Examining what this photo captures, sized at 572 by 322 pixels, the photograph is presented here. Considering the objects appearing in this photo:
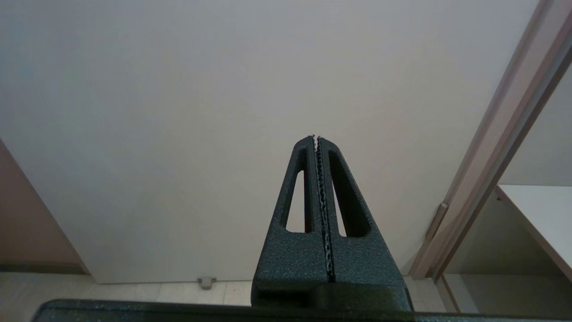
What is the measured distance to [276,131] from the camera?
21.57 inches

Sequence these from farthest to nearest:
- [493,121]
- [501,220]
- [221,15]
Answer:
[501,220] → [493,121] → [221,15]

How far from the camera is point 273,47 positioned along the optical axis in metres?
0.45

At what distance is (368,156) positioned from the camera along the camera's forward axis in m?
0.59

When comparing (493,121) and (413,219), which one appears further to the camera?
(413,219)

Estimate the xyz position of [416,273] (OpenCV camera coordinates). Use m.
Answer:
(0.387, 0.327, 0.847)

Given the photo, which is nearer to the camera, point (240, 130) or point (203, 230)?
point (240, 130)

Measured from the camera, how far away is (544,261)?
76.4 cm

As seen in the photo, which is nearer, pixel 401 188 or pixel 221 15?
pixel 221 15

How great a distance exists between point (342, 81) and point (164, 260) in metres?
0.66

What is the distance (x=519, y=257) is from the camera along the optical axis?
0.76m

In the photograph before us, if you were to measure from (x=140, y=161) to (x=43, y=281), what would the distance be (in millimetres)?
630

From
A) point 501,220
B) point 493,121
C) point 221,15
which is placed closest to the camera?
point 221,15

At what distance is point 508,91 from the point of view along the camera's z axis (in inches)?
19.68

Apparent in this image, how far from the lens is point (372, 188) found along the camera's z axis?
644 millimetres

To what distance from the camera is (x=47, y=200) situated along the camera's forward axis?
0.64 metres

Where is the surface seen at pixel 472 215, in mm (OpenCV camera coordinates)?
(444, 126, 675)

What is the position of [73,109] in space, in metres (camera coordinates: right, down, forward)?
(-0.383, -0.096, 0.512)

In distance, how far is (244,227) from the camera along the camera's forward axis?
711 mm

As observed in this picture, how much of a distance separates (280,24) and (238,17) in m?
0.06

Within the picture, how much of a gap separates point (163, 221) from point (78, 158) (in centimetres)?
22.5

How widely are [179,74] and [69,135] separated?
261mm

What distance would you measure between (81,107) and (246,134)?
0.975ft
